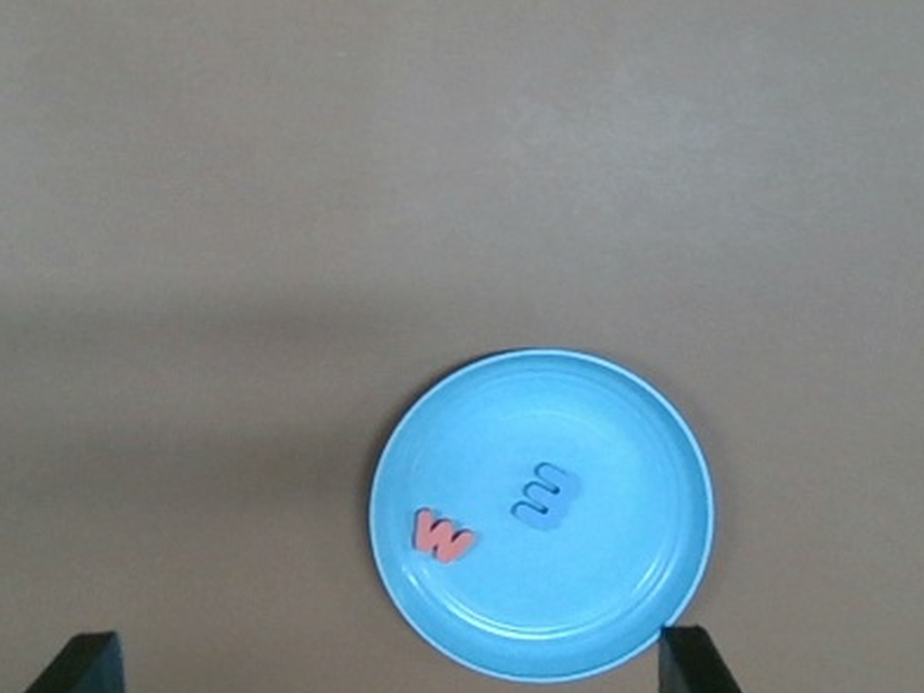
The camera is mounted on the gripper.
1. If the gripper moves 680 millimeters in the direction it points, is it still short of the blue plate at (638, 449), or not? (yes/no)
no
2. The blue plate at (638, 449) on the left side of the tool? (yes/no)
no
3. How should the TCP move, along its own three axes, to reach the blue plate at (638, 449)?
right 122 millimeters / down 64 millimeters / forward 363 millimeters
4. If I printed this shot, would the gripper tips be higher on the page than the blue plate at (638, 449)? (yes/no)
no
